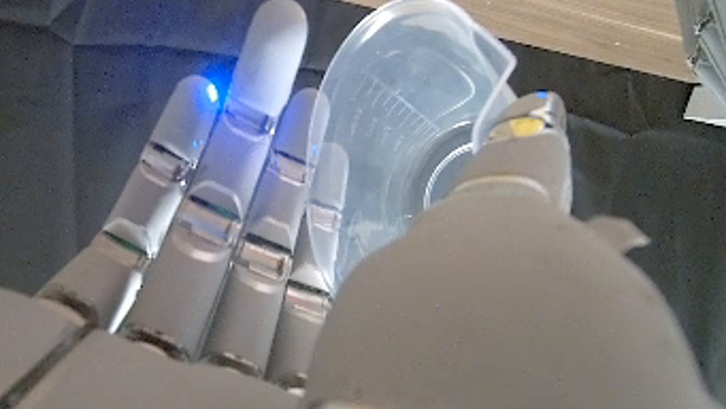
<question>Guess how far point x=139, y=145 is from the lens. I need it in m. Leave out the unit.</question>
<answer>0.563</answer>
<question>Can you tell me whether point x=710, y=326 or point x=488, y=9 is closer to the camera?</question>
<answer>point x=488, y=9</answer>
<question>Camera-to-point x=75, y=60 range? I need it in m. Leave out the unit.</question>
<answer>0.522</answer>
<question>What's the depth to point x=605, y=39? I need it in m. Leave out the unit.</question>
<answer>0.631</answer>
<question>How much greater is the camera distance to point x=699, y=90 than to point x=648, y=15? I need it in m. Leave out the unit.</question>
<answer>0.273</answer>
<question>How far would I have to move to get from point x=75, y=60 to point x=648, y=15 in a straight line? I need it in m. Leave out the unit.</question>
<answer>0.598</answer>
